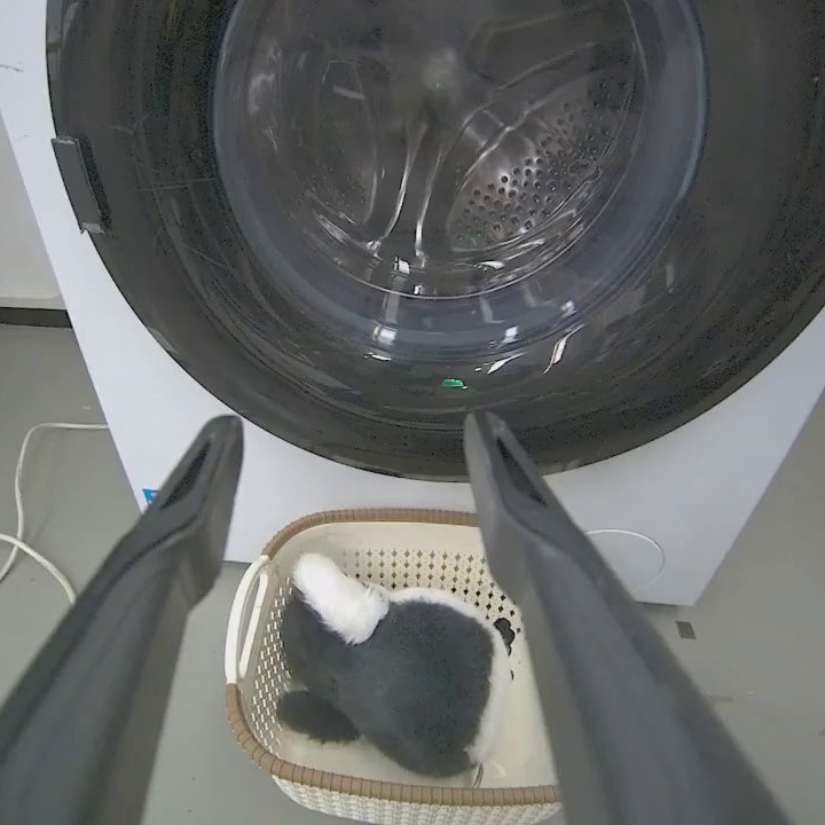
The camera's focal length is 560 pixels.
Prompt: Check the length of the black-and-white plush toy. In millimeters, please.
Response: 201 mm

